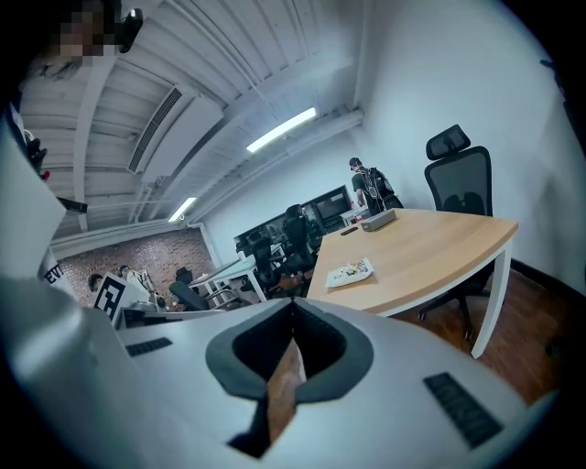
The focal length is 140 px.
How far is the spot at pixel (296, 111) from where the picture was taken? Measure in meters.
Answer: ~2.208 meters
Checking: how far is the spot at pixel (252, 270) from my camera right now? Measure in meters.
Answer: ~1.715 meters
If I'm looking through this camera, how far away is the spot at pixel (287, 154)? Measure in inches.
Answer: ~106.3 inches
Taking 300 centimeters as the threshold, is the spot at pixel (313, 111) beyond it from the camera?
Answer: no
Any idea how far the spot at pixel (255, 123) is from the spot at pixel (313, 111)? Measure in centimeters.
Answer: ~111.6 centimeters
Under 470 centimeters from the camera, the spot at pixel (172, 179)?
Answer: yes
